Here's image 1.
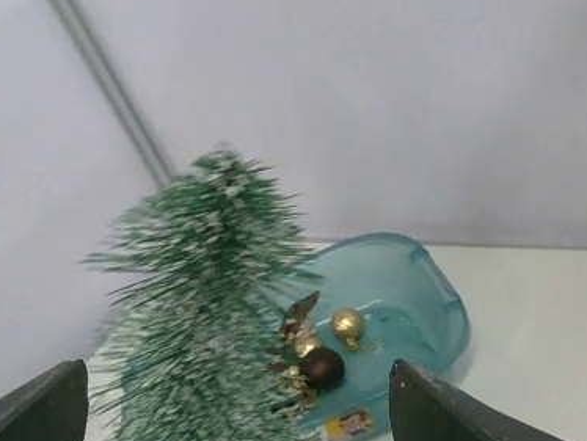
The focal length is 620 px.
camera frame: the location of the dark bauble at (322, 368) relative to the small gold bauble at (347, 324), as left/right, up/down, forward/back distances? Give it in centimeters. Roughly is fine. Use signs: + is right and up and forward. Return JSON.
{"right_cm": -3, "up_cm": -4, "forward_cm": -5}
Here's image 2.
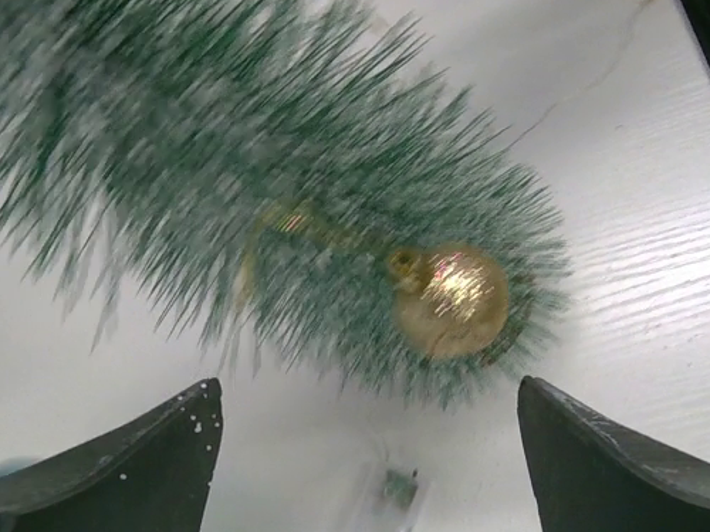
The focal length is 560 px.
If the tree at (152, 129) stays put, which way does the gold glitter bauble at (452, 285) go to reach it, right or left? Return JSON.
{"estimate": "left"}
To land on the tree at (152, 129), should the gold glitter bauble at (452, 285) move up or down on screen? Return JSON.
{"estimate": "up"}
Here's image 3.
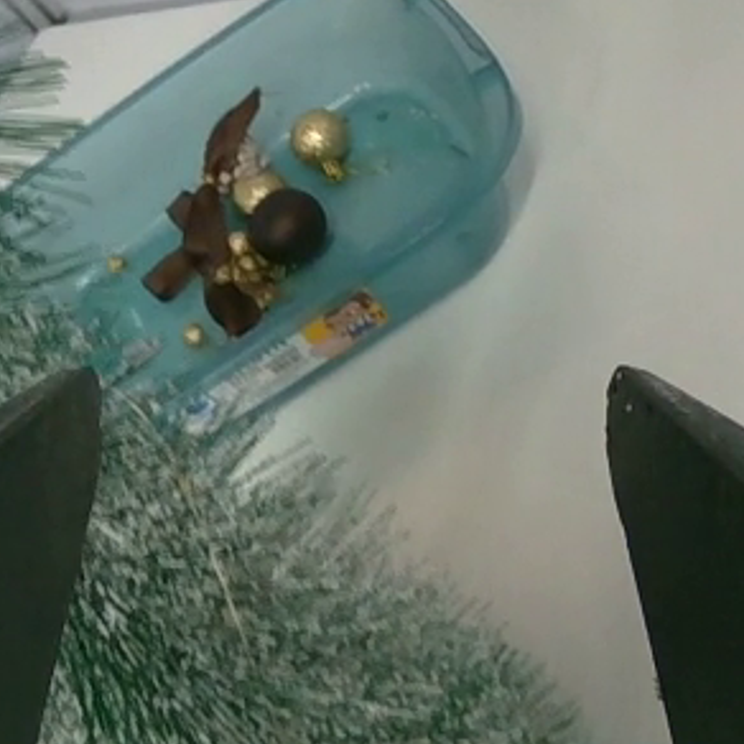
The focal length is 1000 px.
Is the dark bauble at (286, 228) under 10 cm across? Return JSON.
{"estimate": true}
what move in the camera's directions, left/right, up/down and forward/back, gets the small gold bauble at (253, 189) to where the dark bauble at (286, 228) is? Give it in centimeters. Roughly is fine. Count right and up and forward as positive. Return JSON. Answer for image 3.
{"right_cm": 2, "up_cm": -3, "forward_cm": -4}
